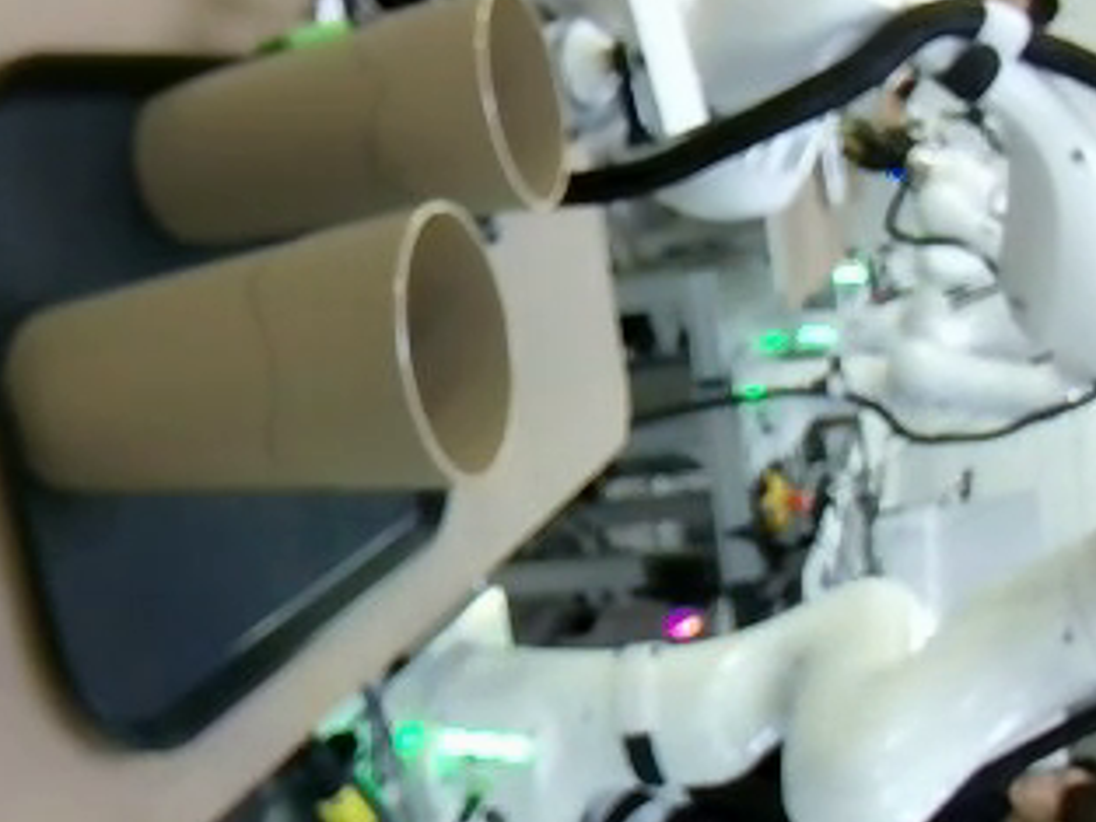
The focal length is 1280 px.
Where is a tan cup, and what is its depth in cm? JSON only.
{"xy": [432, 106], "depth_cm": 43.8}
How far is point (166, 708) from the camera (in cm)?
48.1
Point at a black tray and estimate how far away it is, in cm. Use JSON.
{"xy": [173, 596], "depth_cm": 49.5}
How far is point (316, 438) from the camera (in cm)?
36.7
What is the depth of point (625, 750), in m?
0.940
